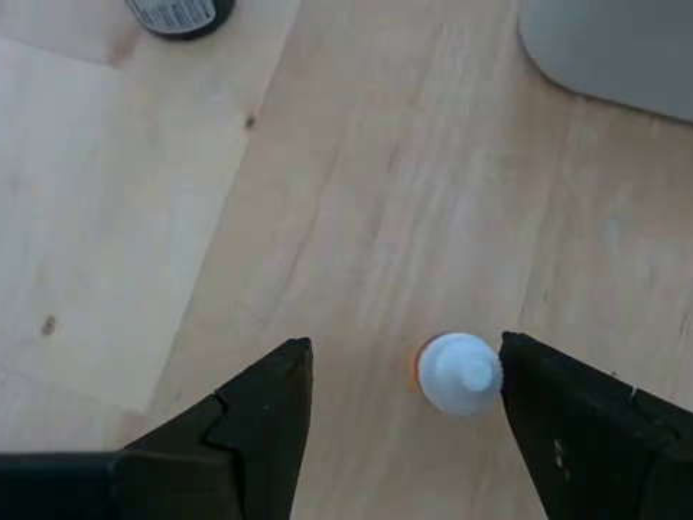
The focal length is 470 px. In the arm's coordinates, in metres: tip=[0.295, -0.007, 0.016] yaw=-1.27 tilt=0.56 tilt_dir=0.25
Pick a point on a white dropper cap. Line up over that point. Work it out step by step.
White dropper cap: at (459, 369)
Where the gripper would land: (392, 349)
Gap right in the picture ≈ 0.011 m
Gap up in the picture ≈ -0.005 m
Picture right, in the arm's axes = (cos(yaw), sin(yaw)) = (cos(-1.27), sin(-1.27)) = (0.296, -0.955)
Picture up, in the arm's axes = (-sin(yaw), cos(yaw)) = (0.955, 0.296)
Move = gap right × picture right + gap up × picture up = 0.011 × (0.296, -0.955) + (-0.005) × (0.955, 0.296) = (-0.002, -0.012) m
Target = tip + move = (0.295, -0.007) + (-0.002, -0.012) = (0.293, -0.019) m
Distance to move = √((-0.002)² + (-0.012)²) = 0.012 m
Lined up already (within 0.02 m)? 0.012 < 0.02, so yes
